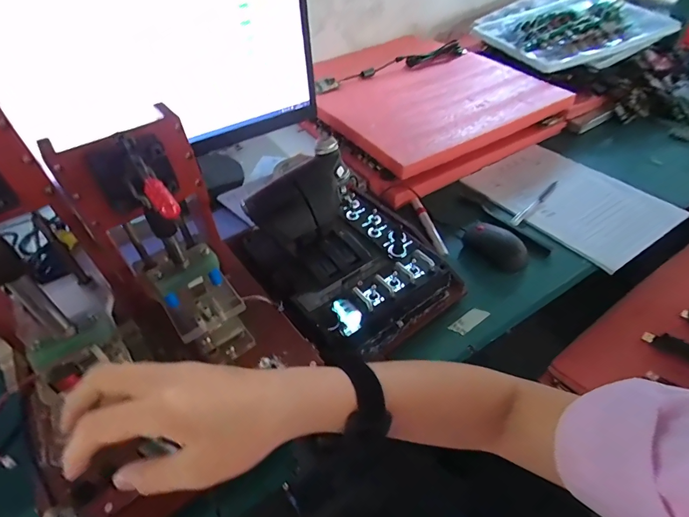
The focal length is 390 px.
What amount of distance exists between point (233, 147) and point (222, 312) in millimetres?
471

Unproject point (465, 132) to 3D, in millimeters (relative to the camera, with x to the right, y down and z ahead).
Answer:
(207, -217, 669)

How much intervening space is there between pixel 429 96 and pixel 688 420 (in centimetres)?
62.1

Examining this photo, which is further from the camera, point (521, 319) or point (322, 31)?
point (322, 31)

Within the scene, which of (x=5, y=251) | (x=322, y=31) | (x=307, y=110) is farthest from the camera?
(x=322, y=31)

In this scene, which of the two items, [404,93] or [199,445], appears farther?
[404,93]

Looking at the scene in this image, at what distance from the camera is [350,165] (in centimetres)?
72.6

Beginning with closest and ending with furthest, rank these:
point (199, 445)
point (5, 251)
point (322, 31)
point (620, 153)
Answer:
point (199, 445), point (5, 251), point (620, 153), point (322, 31)

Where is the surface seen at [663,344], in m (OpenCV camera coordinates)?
(0.464, 0.125, 0.566)

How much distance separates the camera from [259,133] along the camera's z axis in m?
0.756

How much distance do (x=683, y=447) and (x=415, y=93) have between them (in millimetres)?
666

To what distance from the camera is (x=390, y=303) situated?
1.468ft

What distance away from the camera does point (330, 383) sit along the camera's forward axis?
277mm

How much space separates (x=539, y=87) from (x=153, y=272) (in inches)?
31.82

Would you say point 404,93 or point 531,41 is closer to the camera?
point 404,93

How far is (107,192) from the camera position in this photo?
31.7 cm

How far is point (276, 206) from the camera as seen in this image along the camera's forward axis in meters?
0.481

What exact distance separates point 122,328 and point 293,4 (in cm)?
51.6

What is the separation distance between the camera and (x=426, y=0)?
3.482 ft

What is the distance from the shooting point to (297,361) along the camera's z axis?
1.295ft

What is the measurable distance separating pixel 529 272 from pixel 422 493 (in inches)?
14.94

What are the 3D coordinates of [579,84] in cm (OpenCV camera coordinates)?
(48.8, -36.0, 80.8)

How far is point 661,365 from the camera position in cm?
55.8
